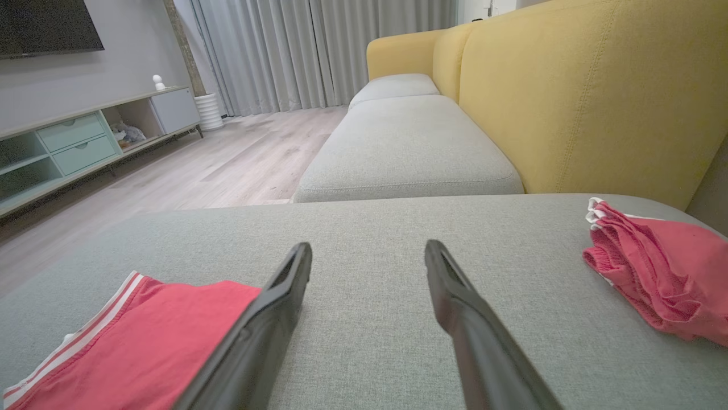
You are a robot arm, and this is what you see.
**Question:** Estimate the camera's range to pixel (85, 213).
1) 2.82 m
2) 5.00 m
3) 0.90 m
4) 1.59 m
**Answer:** 4) 1.59 m

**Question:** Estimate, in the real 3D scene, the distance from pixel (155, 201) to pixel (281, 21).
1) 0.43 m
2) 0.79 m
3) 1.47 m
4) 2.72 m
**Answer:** 4) 2.72 m

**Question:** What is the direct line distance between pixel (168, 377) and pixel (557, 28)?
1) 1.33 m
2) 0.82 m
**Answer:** 2) 0.82 m

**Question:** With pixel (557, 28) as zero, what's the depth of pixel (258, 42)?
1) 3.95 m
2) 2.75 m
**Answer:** 2) 2.75 m

